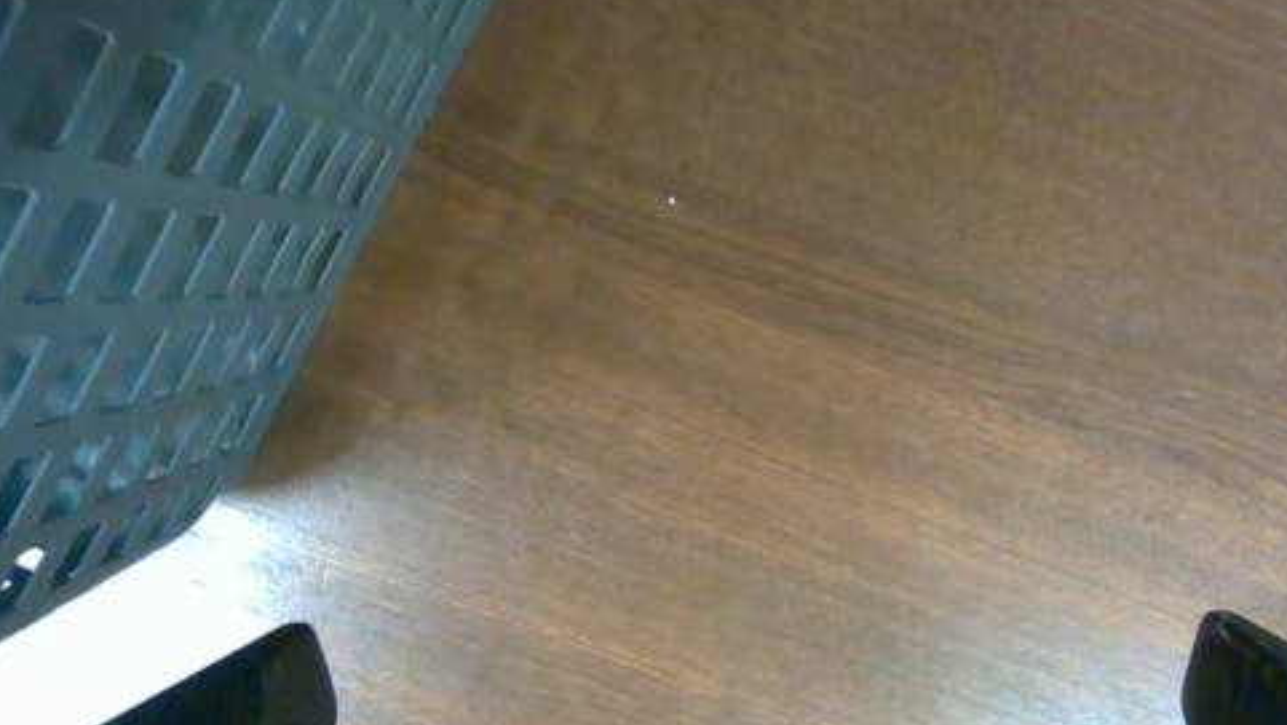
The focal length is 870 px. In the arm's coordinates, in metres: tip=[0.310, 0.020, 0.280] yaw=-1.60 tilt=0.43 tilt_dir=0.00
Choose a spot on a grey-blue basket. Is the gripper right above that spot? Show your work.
Grey-blue basket: pixel (148, 196)
Spot straight below the gripper: (772, 422)
Error right in the picture ≈ -0.156 m
Error up in the picture ≈ 0.069 m
Picture right, in the arm's axes = (cos(yaw), sin(yaw)) = (cos(-1.60), sin(-1.60)) = (-0.029, -1.000)
Picture up, in the arm's axes = (-sin(yaw), cos(yaw)) = (1.000, -0.029)
Move = error right * picture right + error up * picture up = -0.156 * (-0.029, -1.000) + 0.069 * (1.000, -0.029) = (0.074, 0.154) m
Goal = tip + move = (0.310, 0.020) + (0.074, 0.154) = (0.384, 0.174) m
Distance to move = sqrt(0.074^2 + 0.154^2) = 0.171 m
Lined up (within 0.02 m)? 0.171 >= 0.02, so no
